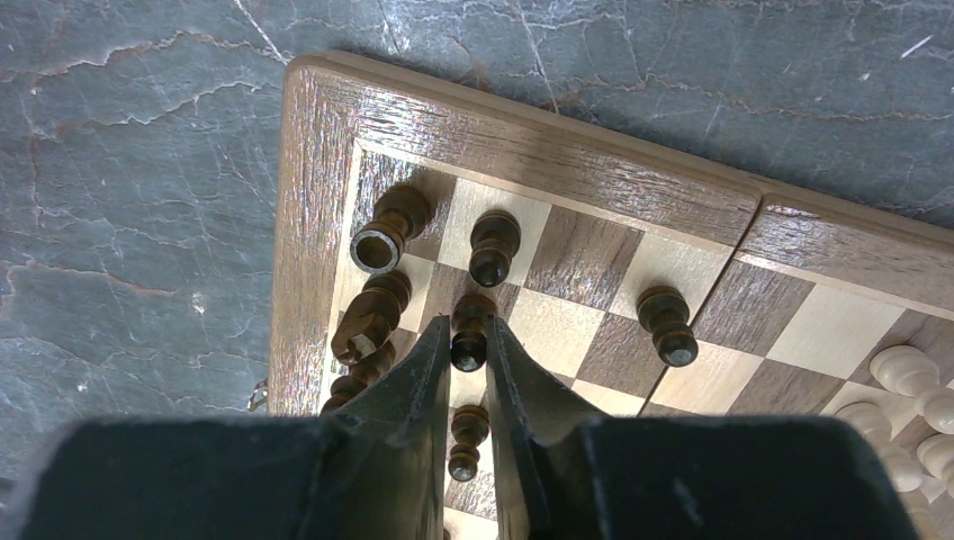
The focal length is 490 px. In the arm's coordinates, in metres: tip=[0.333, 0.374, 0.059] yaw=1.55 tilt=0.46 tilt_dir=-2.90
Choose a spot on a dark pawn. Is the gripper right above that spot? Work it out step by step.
Dark pawn: at (495, 236)
Spot straight below the gripper: (472, 312)
Offset right in the picture ≈ 0.007 m
Offset up in the picture ≈ 0.029 m
Picture right, in the arm's axes = (cos(yaw), sin(yaw)) = (cos(1.55), sin(1.55)) = (0.021, 1.000)
Picture up, in the arm's axes = (-sin(yaw), cos(yaw)) = (-1.000, 0.021)
Move = offset right × picture right + offset up × picture up = 0.007 × (0.021, 1.000) + 0.029 × (-1.000, 0.021) = (-0.029, 0.008) m
Goal = tip + move = (0.333, 0.374) + (-0.029, 0.008) = (0.304, 0.382) m
Distance to move = √((-0.029)² + 0.008²) = 0.030 m
Lined up (within 0.02 m)? 0.030 ≥ 0.02, so no
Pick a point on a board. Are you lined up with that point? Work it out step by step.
Board: at (812, 278)
Spot straight below the gripper: (472, 312)
Offset right in the picture ≈ 0.105 m
Offset up in the picture ≈ 0.014 m
Picture right, in the arm's axes = (cos(yaw), sin(yaw)) = (cos(1.55), sin(1.55)) = (0.021, 1.000)
Picture up, in the arm's axes = (-sin(yaw), cos(yaw)) = (-1.000, 0.021)
Move = offset right × picture right + offset up × picture up = 0.105 × (0.021, 1.000) + 0.014 × (-1.000, 0.021) = (-0.012, 0.105) m
Goal = tip + move = (0.333, 0.374) + (-0.012, 0.105) = (0.321, 0.479) m
Distance to move = √((-0.012)² + 0.105²) = 0.106 m
Lined up (within 0.02 m)? 0.106 ≥ 0.02, so no
